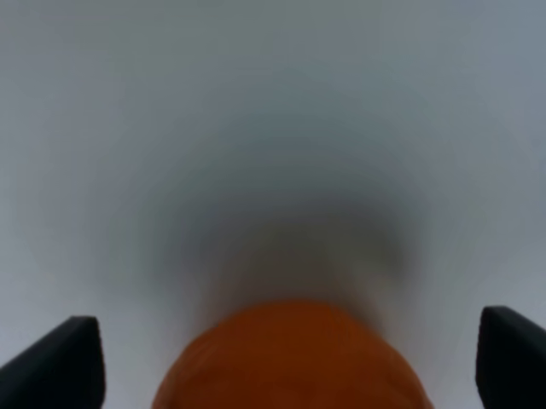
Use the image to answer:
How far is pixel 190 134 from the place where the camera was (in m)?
0.14

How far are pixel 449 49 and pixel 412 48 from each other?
0.01 meters

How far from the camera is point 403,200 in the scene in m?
0.15

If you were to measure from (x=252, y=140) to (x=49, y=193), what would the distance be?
0.06m

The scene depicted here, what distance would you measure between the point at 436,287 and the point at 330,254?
34mm

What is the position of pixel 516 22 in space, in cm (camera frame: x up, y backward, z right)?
(5.1, -14.3, 6.7)

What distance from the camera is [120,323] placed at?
154 mm

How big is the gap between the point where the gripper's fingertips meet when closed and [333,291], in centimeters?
3.9

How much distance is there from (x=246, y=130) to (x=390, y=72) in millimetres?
43

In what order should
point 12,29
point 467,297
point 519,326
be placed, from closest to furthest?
point 519,326 < point 12,29 < point 467,297

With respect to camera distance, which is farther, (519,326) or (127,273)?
(127,273)

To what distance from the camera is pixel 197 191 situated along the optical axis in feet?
0.48

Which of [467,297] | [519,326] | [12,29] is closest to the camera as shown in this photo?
[519,326]

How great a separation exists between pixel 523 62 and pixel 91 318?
5.18 inches

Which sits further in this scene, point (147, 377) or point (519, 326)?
point (147, 377)

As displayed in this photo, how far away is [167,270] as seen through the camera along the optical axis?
5.95 inches

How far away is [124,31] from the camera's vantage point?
13.7 centimetres

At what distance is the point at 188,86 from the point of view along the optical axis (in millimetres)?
141

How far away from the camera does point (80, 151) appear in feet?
0.47

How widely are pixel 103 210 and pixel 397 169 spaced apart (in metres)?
0.09

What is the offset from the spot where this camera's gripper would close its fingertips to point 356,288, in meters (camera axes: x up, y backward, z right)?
(0.006, -0.036, 0.021)

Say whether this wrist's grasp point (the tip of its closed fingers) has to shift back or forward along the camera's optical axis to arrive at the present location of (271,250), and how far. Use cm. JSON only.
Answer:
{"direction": "forward", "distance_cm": 3.2}

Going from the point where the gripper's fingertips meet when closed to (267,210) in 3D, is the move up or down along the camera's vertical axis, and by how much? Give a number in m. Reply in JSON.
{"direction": "up", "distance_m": 0.030}

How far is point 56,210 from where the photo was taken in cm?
14.6

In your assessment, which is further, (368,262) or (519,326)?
(368,262)

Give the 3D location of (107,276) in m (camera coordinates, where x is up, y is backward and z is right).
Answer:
(-0.020, -0.150, -0.048)

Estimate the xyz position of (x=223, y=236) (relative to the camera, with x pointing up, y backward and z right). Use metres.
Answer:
(-0.008, -0.150, -0.014)
